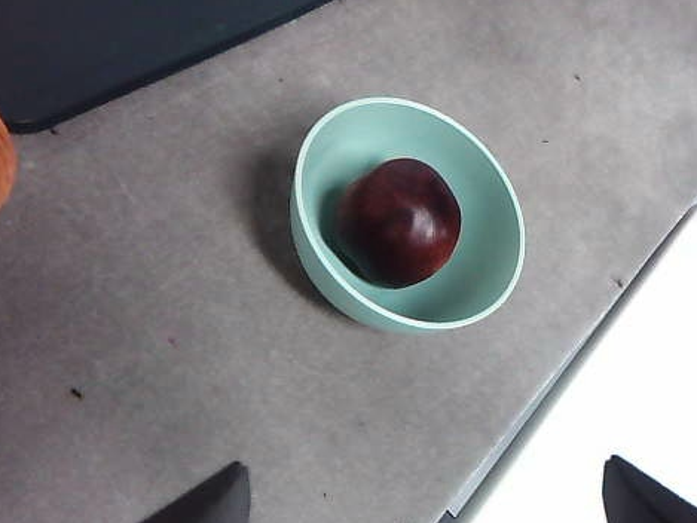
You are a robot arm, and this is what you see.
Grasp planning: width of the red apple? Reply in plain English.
I'd estimate 6.2 centimetres.
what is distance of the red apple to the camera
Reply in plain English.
The depth is 31.1 centimetres.
